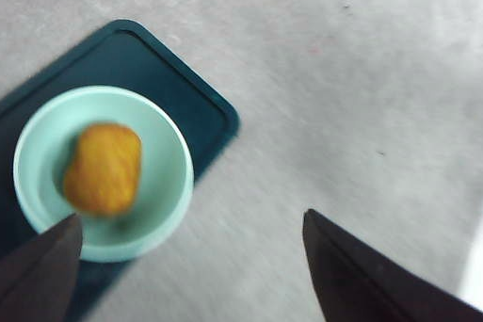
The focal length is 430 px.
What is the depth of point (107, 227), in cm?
32.9
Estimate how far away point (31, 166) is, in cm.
30.4
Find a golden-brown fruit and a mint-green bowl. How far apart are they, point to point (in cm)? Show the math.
Golden-brown fruit: at (103, 172), depth ~ 30.3 cm
Mint-green bowl: at (154, 214), depth ~ 31.6 cm
Gap in the image plane ~ 4.8 cm
Depth gap = 31.6 - 30.3 = 1.3 cm
Distance = sqrt(gap in the image plane**2 + depth gap**2) = sqrt(4.8**2 + 1.3**2) = 5.0 cm
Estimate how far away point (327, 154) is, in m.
0.433
